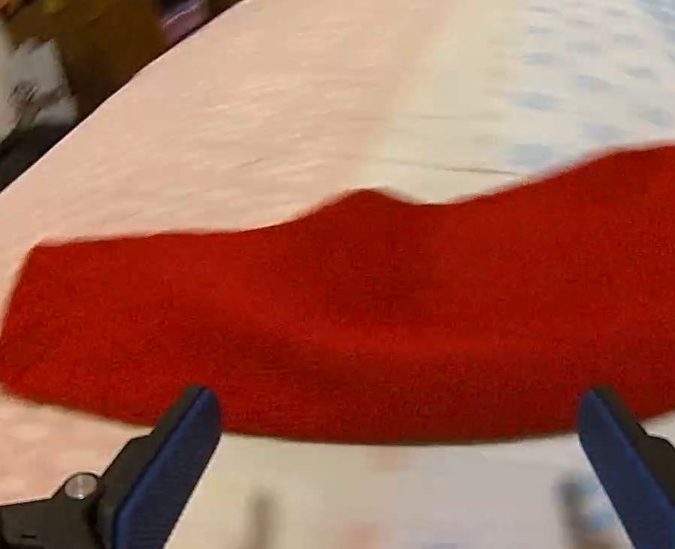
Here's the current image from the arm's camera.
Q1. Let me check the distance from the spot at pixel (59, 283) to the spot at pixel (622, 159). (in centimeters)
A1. 28.1 centimeters

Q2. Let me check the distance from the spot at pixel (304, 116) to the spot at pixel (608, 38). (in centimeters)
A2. 27.4 centimeters

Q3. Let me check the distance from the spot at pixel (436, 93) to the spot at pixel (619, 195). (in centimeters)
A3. 14.4 centimeters

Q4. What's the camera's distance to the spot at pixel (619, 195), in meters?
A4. About 0.180 meters from the camera.

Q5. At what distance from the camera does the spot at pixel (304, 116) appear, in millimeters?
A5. I'd say 282 millimeters.

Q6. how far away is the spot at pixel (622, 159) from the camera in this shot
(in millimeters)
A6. Somewhere near 191 millimeters.

